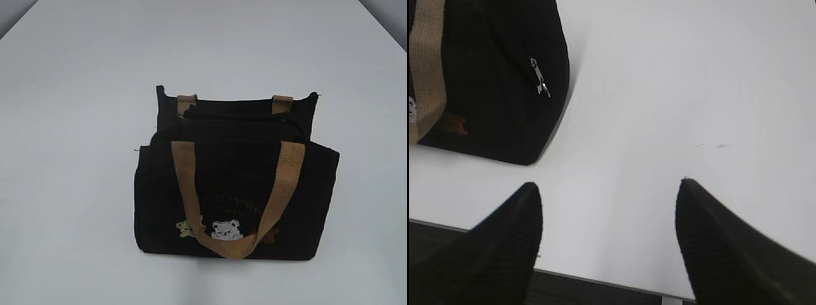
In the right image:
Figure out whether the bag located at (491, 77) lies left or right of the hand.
left

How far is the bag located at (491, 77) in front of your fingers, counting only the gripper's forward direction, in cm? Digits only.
18.3

